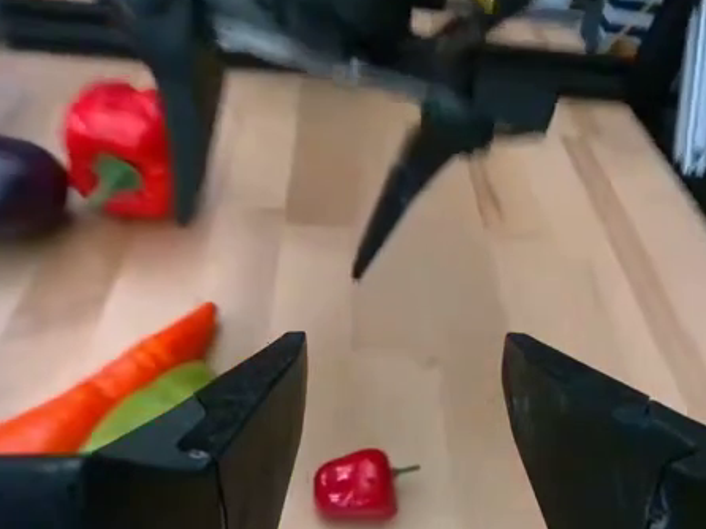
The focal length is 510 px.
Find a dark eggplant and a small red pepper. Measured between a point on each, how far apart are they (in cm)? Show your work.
Dark eggplant: pixel (3, 181), depth ≈ 28.3 cm
Small red pepper: pixel (355, 491), depth ≈ 21.3 cm
Difference in the image plane ≈ 24.2 cm
Depth difference = 28.3 - 21.3 = 7.0 cm
Straight-line distance = √(difference in the image plane² + depth difference²) = √(24.2² + 7.0²) = 25.2 cm
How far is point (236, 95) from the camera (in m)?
0.447
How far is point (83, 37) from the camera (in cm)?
46.1
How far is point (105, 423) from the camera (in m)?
0.199
